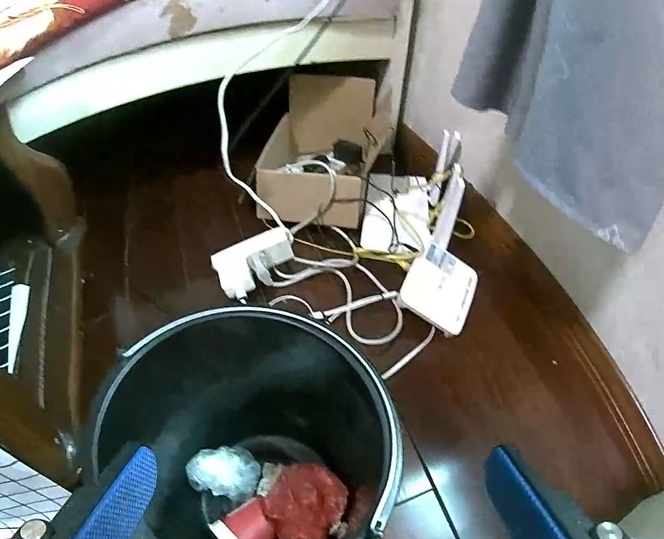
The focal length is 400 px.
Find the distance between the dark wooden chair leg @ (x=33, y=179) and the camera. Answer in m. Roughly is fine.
It's about 0.52 m away.
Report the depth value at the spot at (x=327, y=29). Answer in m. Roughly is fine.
Looks like 0.69 m.
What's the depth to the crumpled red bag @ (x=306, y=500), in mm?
That's 357 mm.
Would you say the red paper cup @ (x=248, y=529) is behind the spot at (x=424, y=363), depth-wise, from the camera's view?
No.
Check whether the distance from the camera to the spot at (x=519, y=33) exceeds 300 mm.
Yes.
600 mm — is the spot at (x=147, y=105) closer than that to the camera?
No.
